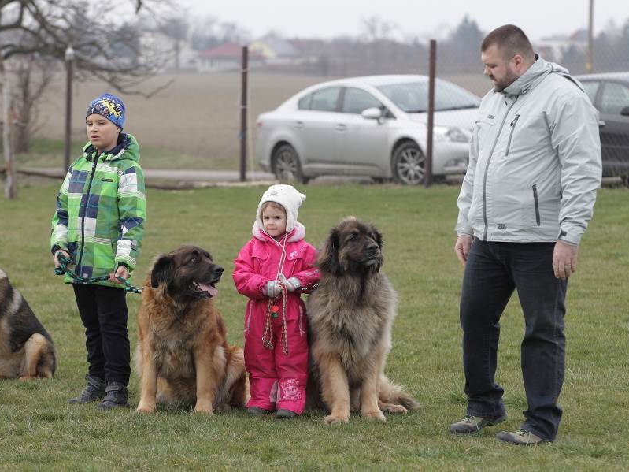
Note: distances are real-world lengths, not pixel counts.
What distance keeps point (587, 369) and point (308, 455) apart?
3.72 m

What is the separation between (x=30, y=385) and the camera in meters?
11.4

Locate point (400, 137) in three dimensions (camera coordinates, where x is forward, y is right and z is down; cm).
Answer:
(2615, 138, -158)

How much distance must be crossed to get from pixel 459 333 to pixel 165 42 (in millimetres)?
35444

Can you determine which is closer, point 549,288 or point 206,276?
point 549,288

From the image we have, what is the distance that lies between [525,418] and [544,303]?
140cm

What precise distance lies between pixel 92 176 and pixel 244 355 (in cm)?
151

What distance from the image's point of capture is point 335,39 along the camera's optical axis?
7768 cm

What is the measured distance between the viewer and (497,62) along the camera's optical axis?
810 cm

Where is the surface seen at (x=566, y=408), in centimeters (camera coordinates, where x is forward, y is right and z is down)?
(963, 149, 102)

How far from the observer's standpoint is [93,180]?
10185 millimetres

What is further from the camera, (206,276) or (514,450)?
(206,276)

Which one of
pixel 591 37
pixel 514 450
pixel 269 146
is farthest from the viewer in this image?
pixel 591 37

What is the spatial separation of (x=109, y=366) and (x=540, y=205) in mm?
3655

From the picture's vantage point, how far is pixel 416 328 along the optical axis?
13.9 meters

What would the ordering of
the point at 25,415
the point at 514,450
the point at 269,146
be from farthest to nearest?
the point at 269,146
the point at 25,415
the point at 514,450

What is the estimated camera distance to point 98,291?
408 inches

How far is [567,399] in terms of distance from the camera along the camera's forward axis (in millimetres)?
9955

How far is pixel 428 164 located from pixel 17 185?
1120 cm

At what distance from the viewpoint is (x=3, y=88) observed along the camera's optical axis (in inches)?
1187

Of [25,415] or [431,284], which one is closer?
[25,415]

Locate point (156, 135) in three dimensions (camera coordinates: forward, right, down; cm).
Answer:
(5686, -553, -352)

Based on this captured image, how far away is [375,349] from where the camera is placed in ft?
32.5
